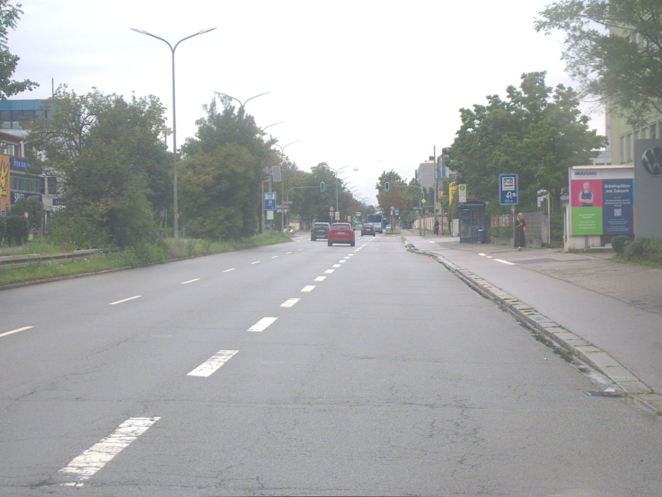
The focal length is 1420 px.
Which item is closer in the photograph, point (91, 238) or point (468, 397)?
point (468, 397)

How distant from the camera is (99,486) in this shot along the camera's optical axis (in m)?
8.20

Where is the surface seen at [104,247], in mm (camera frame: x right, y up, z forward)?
(-7099, 36, 44246)

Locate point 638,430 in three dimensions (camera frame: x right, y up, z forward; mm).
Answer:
(2379, -1396, 10995)

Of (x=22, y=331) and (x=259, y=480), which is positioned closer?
(x=259, y=480)

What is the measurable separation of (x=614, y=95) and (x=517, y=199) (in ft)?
98.6

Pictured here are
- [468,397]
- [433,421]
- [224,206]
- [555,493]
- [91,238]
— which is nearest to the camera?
[555,493]

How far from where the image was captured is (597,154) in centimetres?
6585

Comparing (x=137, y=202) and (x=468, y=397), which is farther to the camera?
(x=137, y=202)

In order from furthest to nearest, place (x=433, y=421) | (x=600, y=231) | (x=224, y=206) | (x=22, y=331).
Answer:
(x=224, y=206) > (x=600, y=231) > (x=22, y=331) > (x=433, y=421)

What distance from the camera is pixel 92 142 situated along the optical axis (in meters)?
47.4

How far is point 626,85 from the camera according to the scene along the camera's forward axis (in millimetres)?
40936

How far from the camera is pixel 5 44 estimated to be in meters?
27.3

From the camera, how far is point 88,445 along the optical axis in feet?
32.3

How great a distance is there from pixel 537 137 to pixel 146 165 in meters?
29.4

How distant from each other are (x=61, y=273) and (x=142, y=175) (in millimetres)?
11578

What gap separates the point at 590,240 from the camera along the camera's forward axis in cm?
5592

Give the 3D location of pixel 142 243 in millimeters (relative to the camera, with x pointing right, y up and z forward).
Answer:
(-6464, 167, 48433)

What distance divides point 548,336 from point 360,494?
12751 millimetres

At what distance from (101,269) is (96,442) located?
101 feet

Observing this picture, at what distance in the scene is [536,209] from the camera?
7331 cm

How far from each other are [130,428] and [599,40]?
113ft

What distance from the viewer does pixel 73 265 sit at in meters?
36.9
